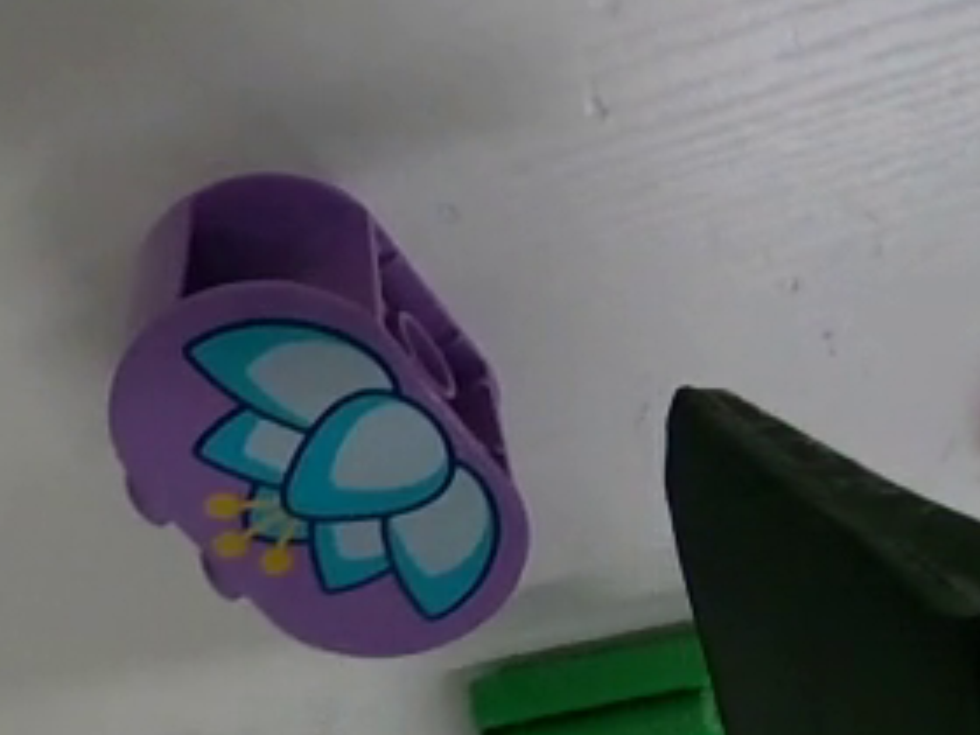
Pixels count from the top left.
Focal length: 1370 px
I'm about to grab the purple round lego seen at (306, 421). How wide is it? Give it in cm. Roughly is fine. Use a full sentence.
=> The purple round lego seen at (306, 421) has a width of 7 centimetres.
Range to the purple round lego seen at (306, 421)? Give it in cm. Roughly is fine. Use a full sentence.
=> By my estimate, the purple round lego seen at (306, 421) is 17 centimetres from the camera.
